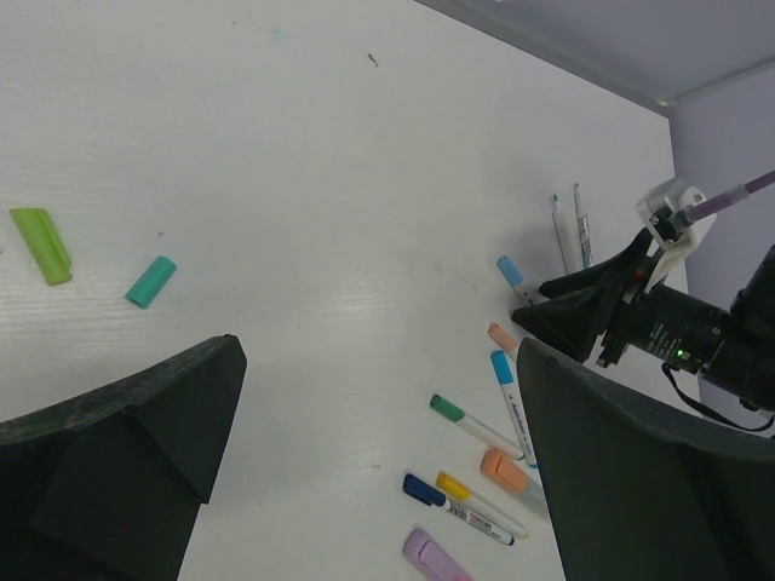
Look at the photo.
(1) Give the lateral move that would center the gripper on the lime-green pen cap at <33, 223>. Give it in meters. Return JSON. Positive means right.
Solution: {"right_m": -0.178}
(2) In image terms, is the teal cap at <143, 291> left of the end effector? Return JSON.
Solution: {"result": true}
(3) With 0.07 metres more along my pointing direction, would I still be short of the lime-green pen cap at <33, 223>? Return JSON.
Solution: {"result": true}
(4) Please report the distance between the lens and the teal cap at <143, 291>. Give it in meters. Return JSON.
Solution: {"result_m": 0.263}
